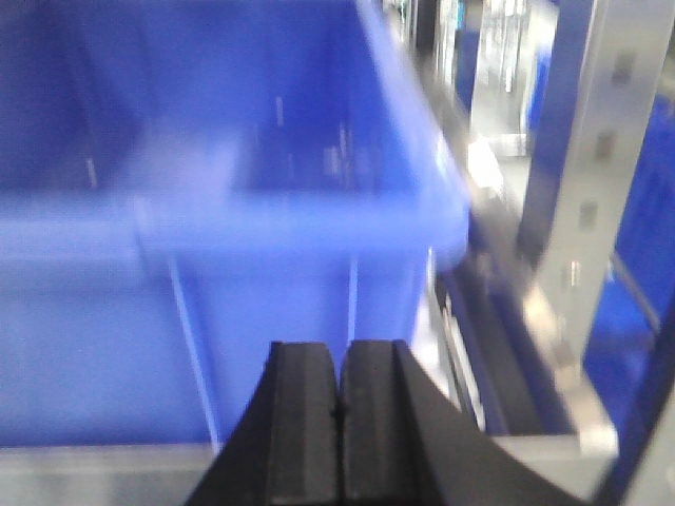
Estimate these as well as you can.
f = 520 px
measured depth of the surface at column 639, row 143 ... 33.8 cm
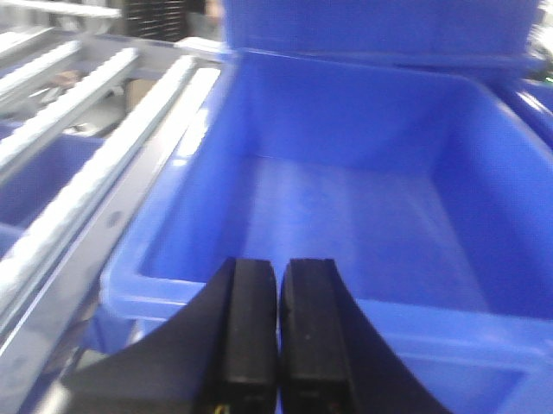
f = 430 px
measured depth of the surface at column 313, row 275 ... 10.9 cm
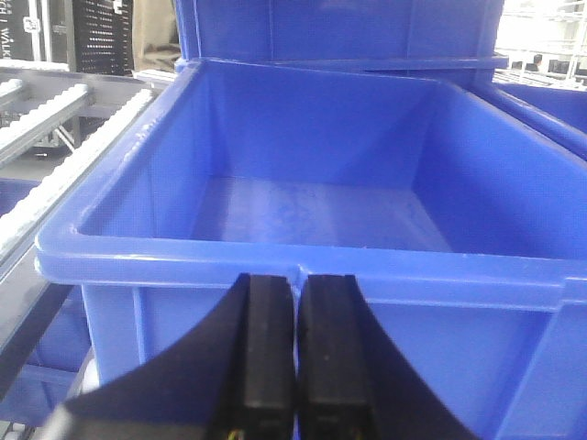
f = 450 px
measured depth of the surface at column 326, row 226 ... 54.9 cm
